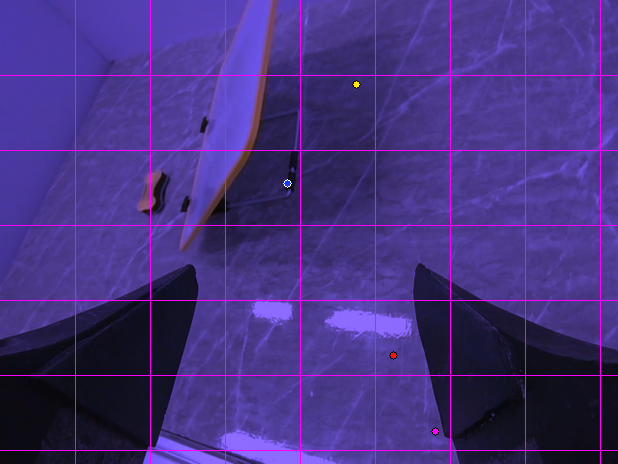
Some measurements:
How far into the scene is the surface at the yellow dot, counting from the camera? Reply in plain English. It's roughly 54.3 centimeters from the lens.
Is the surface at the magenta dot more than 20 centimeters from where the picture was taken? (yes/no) yes
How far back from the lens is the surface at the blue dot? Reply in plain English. The surface at the blue dot sits about 50.9 centimeters away.
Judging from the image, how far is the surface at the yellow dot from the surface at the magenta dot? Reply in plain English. Looks like 44.2 centimeters.
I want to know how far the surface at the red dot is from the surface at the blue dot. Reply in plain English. Close to 25.7 centimeters.
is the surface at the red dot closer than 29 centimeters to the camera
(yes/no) no
